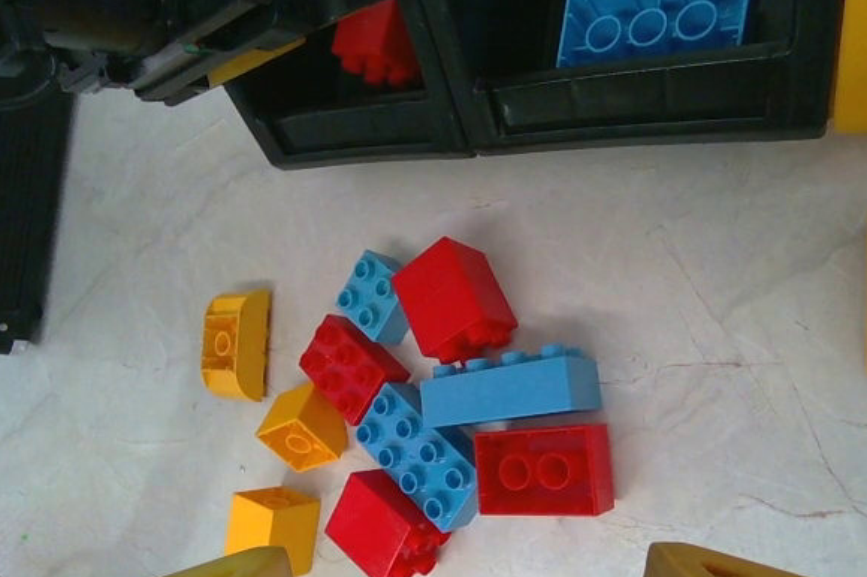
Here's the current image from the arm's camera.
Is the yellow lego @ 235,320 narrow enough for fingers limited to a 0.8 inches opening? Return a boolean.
False

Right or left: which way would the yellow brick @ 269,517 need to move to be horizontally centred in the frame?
Right.

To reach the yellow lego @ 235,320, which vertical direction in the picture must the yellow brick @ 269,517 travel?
Up.

